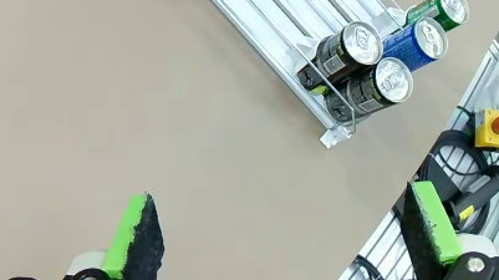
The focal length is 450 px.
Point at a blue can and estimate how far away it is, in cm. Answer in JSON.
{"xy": [419, 44], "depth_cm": 48.7}
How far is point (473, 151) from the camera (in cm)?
84.8
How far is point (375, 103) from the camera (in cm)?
49.0
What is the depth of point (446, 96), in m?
0.67
